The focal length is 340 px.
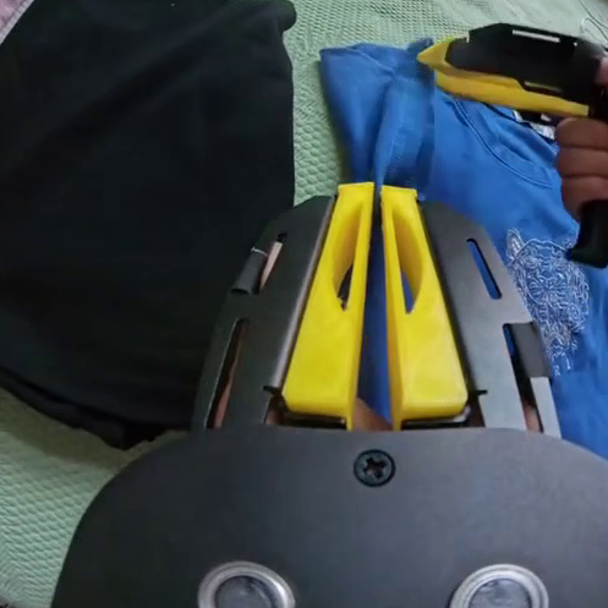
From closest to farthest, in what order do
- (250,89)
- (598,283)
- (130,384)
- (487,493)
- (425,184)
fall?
(487,493), (130,384), (250,89), (425,184), (598,283)

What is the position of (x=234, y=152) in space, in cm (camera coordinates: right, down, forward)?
(-5.3, -10.3, 22.8)

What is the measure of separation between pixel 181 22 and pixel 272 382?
0.323 m

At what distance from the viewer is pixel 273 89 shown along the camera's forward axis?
9.40 inches

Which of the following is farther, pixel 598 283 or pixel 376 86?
pixel 598 283

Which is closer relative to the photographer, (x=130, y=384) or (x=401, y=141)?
(x=130, y=384)

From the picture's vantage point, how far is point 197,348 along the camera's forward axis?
0.200m

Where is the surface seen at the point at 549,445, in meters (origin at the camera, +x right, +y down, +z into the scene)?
(0.041, 0.029, 0.050)

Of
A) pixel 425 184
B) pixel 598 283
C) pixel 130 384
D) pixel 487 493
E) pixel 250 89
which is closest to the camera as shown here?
pixel 487 493

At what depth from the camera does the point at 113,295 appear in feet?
0.649

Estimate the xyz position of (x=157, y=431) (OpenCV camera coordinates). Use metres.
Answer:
(-0.092, 0.081, 0.205)

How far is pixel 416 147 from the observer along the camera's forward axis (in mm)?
267

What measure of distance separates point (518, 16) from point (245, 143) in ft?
2.112

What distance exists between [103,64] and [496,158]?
0.390 meters

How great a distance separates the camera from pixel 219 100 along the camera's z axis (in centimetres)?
23.0

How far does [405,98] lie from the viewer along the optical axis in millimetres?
268

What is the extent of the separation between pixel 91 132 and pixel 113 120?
1.9cm

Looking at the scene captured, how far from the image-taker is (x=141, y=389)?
192 mm

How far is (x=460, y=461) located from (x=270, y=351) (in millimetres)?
45

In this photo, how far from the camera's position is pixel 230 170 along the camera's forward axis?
0.740 feet

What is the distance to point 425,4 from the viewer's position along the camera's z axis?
33.2 centimetres

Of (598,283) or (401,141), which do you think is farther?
(598,283)

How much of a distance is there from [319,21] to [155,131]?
236mm
